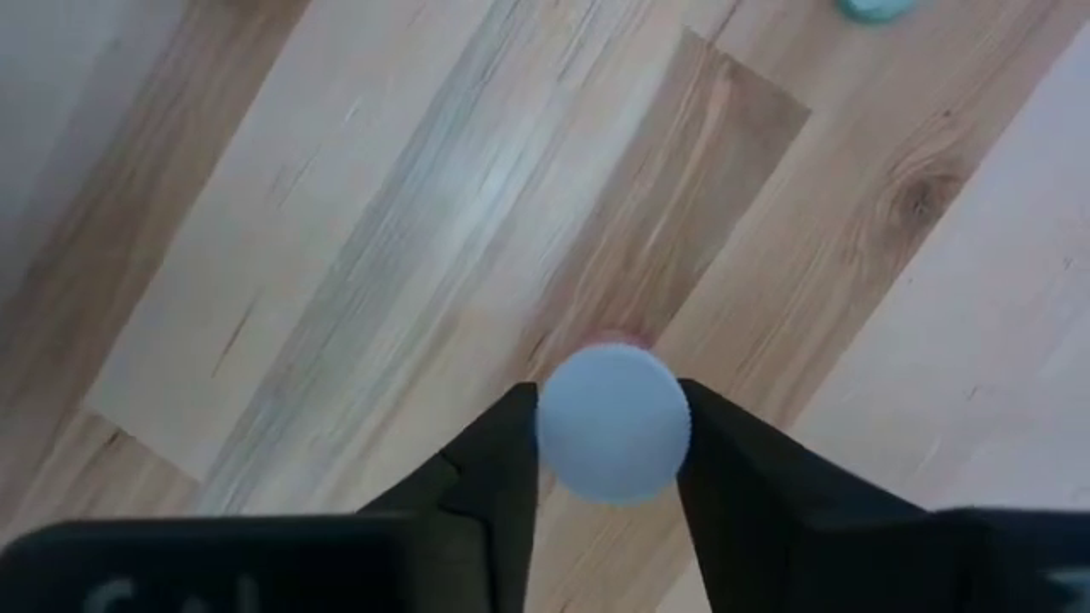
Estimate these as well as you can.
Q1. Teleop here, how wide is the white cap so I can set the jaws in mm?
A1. 27

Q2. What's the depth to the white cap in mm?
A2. 94

